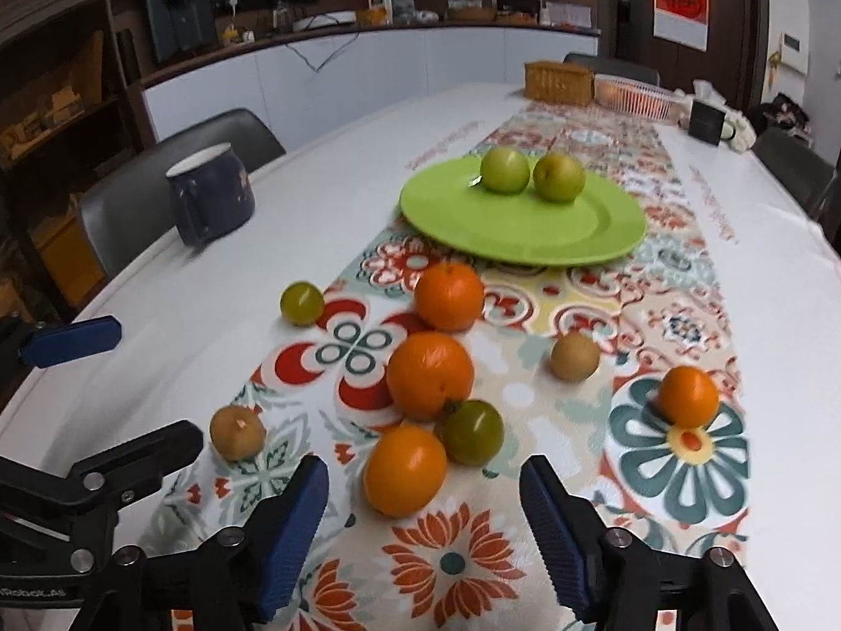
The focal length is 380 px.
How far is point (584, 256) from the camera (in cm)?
23.3
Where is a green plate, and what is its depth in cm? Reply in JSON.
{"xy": [523, 230], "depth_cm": 28.9}
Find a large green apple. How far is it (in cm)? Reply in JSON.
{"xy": [560, 176], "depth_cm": 29.2}
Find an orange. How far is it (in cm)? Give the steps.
Pixel: (406, 467)
Edges: (371, 455), (439, 489)
Size in pixels = √((439 − 371)² + (489 − 455)²) = 76 px
Real size ≈ 3.0 cm
Distance from the camera = focal length × real size / size in pixels = 380 × 3.0 / 76 = 15.0 cm
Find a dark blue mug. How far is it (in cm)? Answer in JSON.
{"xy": [210, 188], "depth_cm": 30.0}
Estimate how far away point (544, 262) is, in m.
0.233
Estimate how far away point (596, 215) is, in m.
0.301
